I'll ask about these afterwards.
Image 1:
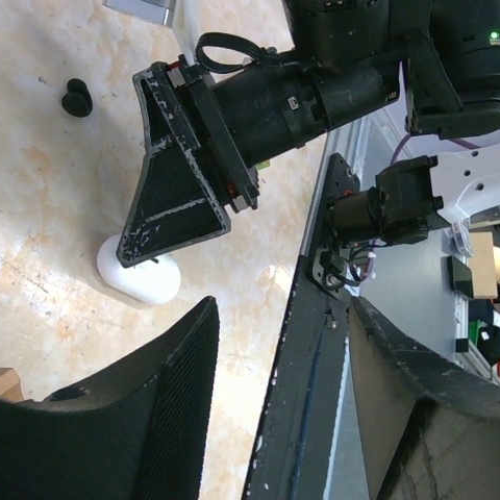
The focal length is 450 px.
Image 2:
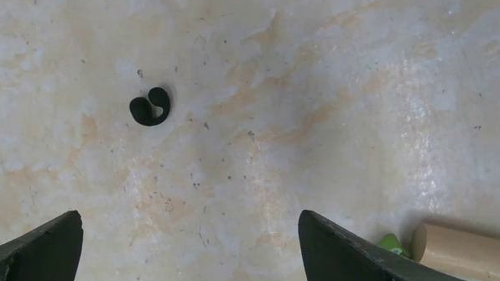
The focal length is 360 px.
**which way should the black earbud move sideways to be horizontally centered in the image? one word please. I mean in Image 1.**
Right.

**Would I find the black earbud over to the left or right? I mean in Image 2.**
Left.

